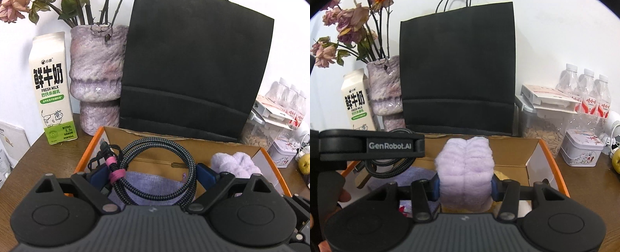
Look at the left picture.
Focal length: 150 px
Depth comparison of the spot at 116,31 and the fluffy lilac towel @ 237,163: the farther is the spot at 116,31.
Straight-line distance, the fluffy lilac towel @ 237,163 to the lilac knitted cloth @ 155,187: 13 centimetres.
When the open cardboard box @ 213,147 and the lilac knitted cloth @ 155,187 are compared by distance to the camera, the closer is the lilac knitted cloth.
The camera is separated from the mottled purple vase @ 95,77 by 23 centimetres.
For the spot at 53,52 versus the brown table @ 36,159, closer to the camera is the spot at 53,52.
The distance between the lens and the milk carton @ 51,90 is 22 centimetres.
